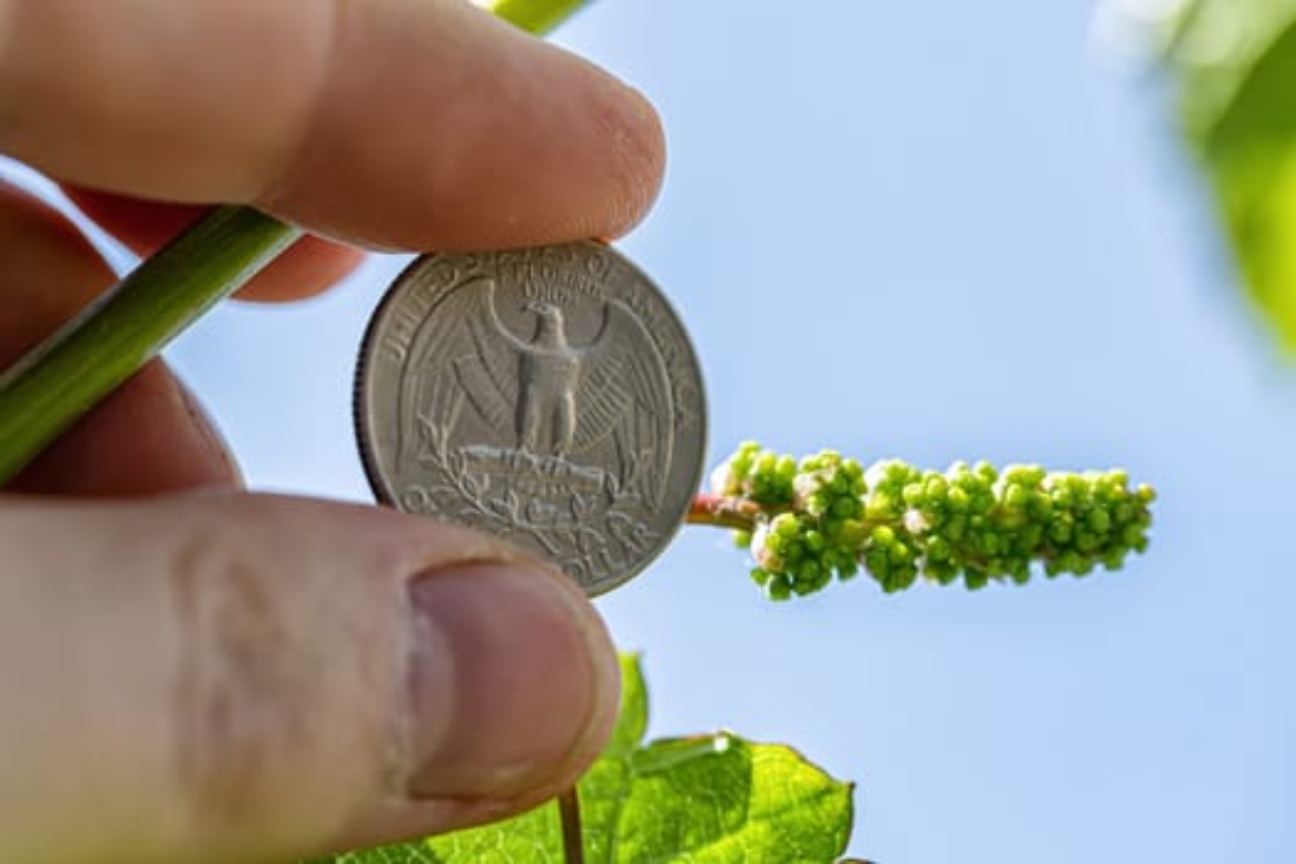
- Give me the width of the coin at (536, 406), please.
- 2.4 centimeters
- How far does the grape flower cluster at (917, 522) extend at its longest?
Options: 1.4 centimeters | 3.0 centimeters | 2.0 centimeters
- 3.0 centimeters
